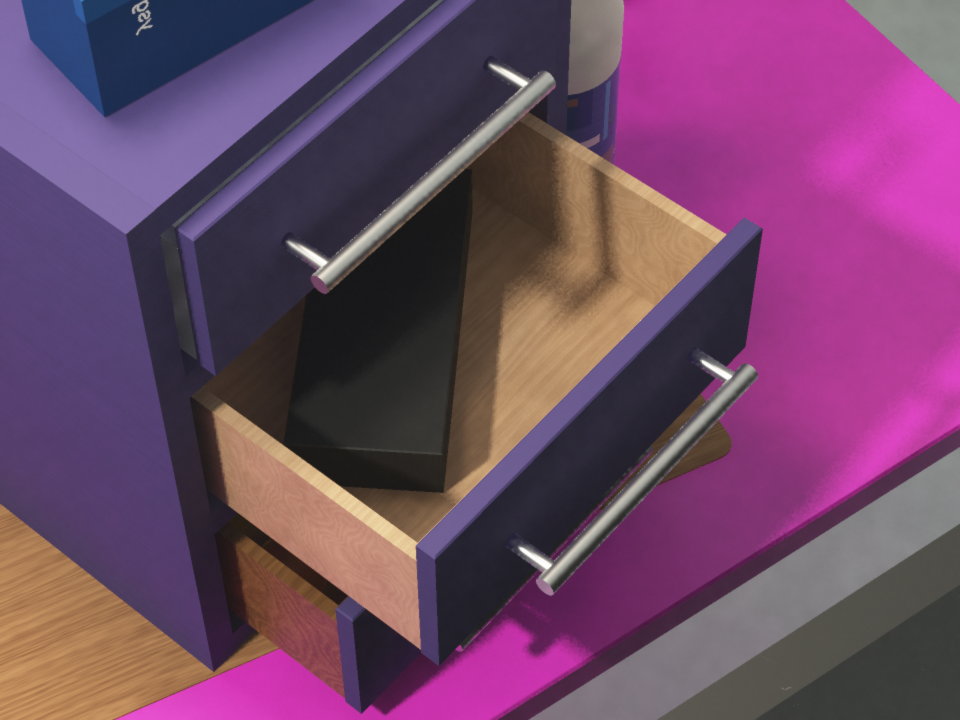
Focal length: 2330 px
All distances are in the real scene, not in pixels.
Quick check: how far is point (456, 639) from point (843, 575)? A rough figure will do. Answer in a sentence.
I get 1.2 m.
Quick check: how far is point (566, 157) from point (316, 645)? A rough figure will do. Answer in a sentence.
I get 0.3 m.
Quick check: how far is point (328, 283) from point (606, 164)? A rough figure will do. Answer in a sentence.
I get 0.2 m.
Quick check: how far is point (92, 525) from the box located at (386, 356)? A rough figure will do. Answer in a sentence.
I get 0.2 m.
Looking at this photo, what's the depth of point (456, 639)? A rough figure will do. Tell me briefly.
Looks like 1.2 m.
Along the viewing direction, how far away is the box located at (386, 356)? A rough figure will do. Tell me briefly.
Approximately 1.2 m.
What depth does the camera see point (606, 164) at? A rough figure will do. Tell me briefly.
1.2 m, roughly.
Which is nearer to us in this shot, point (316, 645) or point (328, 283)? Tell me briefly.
Going with point (328, 283).
